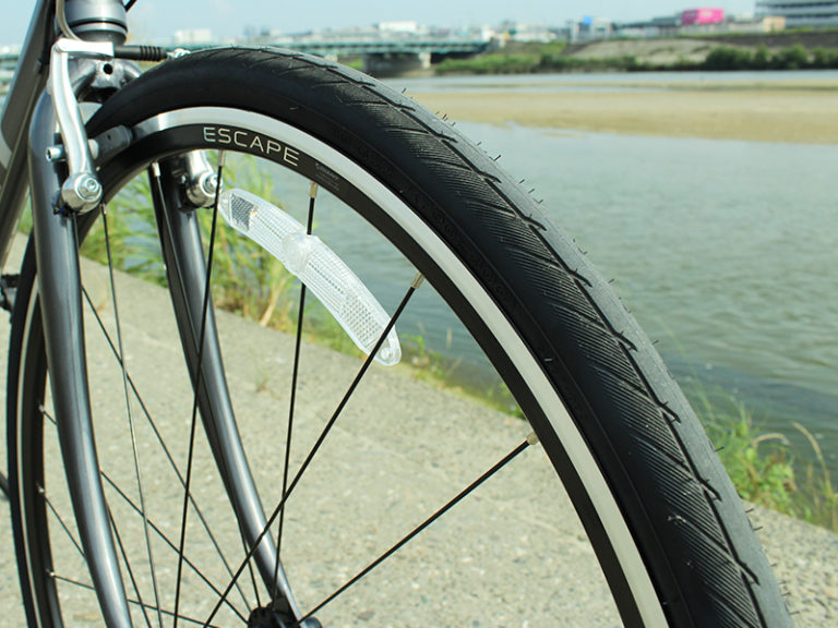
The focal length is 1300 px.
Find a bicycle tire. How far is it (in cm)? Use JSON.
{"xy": [493, 294], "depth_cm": 66.5}
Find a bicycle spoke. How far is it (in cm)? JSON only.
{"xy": [294, 388], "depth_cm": 77.4}
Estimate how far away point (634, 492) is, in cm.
64.5
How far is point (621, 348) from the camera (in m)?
0.652
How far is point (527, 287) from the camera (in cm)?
65.6
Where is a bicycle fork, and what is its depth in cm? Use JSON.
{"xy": [73, 362], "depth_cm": 79.5}
